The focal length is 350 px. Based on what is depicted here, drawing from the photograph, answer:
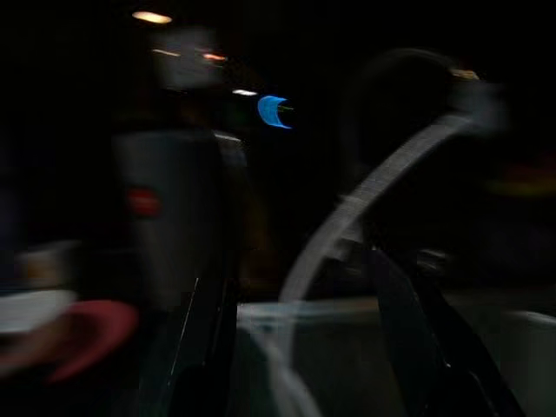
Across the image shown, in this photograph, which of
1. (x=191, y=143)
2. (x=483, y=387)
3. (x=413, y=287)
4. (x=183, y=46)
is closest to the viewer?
(x=483, y=387)

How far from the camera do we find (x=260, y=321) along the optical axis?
0.46 m

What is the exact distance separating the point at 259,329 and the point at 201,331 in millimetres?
408

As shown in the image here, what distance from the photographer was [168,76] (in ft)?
1.77

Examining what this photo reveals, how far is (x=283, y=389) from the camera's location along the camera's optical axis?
339mm

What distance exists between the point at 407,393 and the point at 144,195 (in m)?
0.40

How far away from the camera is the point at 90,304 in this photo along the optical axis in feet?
1.53

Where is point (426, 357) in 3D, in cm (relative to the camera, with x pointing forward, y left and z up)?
(7.3, -3.1, -3.3)

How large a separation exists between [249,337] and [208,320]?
0.41 metres

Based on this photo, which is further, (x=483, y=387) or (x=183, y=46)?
(x=183, y=46)

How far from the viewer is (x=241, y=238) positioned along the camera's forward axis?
1.616 ft

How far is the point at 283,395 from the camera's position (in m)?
0.34

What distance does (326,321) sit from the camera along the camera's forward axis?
44.5 cm

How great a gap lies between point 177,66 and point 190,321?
52.8 cm

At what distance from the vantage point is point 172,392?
62 millimetres

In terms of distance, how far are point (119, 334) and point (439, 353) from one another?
41.5 centimetres

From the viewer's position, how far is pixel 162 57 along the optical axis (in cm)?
53.6

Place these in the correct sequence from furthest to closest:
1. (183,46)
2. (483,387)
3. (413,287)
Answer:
(183,46)
(413,287)
(483,387)

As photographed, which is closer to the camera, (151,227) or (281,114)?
(151,227)

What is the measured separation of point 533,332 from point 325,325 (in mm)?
231

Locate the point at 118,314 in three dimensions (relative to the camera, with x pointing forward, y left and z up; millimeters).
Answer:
(441, 203, -145)

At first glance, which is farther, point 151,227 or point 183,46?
point 183,46

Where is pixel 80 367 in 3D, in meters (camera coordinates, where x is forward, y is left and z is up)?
(0.357, 0.203, -0.172)
